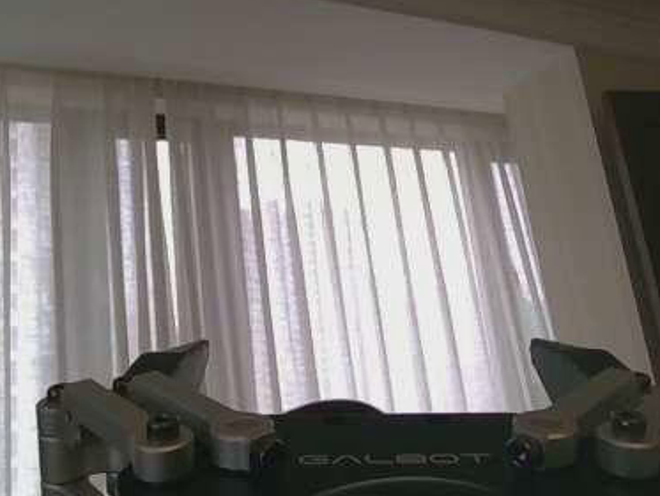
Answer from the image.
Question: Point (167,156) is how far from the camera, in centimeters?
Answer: 261.1 centimeters

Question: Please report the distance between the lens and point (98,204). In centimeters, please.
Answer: 242.2 centimeters

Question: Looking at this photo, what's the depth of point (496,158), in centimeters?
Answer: 339.2 centimeters

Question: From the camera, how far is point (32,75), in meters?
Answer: 2.372 meters

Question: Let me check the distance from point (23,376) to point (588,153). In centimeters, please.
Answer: 201.2 centimeters

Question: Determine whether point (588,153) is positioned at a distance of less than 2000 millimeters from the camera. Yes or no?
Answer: no

